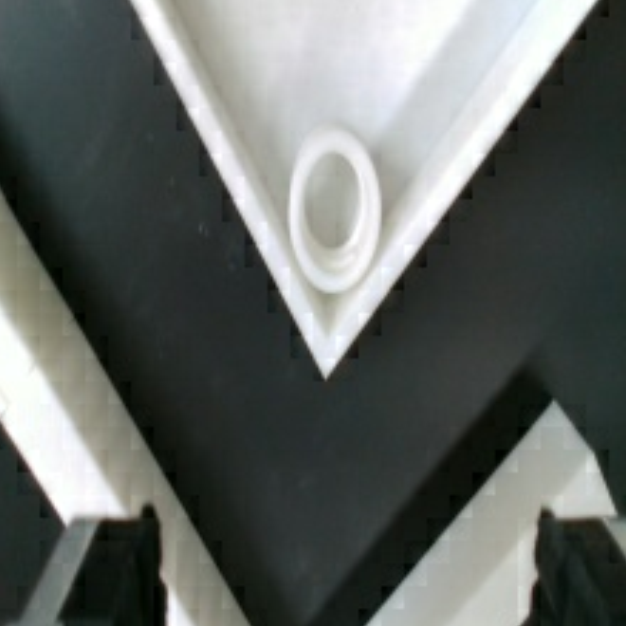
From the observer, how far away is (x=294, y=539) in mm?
210

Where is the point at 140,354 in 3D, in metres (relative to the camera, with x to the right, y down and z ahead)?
(-0.073, 0.010, 0.192)

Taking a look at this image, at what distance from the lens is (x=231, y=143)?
0.504 ft

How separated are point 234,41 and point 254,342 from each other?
69 millimetres

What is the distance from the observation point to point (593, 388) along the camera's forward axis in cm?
20.2

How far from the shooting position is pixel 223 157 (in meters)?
0.15

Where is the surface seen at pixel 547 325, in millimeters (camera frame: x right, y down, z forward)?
(103, 3, 196)

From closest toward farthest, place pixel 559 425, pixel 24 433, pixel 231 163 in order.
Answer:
pixel 231 163 < pixel 24 433 < pixel 559 425

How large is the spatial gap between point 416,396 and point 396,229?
5.5 centimetres

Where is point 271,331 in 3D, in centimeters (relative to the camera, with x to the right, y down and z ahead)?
(-1.8, 0.4, 19.2)

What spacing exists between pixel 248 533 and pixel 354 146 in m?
0.11

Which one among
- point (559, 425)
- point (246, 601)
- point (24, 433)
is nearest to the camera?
point (24, 433)

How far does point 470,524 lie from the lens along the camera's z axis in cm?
20.0

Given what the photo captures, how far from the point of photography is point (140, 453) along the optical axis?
0.19m

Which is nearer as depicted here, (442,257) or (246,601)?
(442,257)

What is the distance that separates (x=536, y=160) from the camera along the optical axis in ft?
0.60

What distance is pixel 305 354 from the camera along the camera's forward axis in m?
0.20

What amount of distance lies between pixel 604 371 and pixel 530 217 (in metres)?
0.06

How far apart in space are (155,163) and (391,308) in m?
0.10

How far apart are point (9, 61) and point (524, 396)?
0.23 meters

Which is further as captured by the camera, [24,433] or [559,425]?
[559,425]

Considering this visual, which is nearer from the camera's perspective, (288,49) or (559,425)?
(288,49)

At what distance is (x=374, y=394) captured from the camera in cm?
19.9
